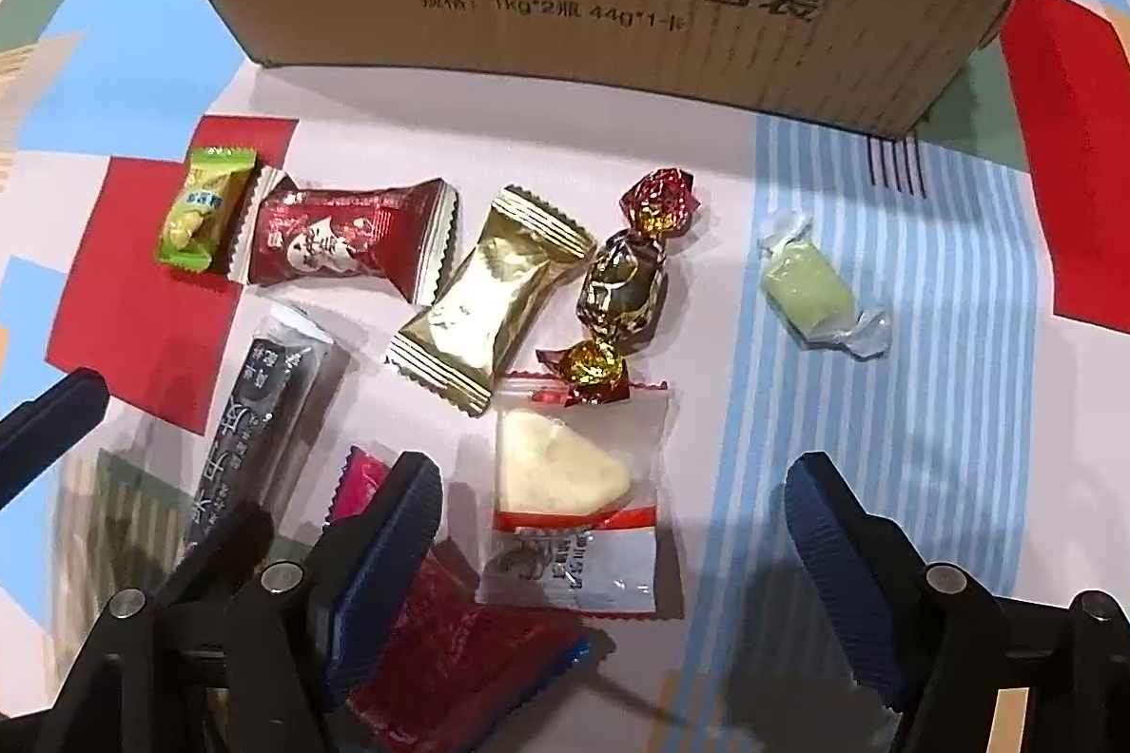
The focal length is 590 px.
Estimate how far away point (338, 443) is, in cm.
13.8
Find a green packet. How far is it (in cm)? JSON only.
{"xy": [200, 217], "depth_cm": 14.4}
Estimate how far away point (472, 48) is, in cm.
15.9
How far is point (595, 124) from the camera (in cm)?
16.7
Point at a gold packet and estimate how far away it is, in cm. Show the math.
Location: (453, 350)
Edges: (429, 389), (552, 207)
Apparent span = sqrt((552 - 429)**2 + (389 - 207)**2) = 220 px
Actual span ~ 5.7 cm
Depth = focal length * actual span / apparent span = 590 * 5.7 / 220 = 15.3 cm
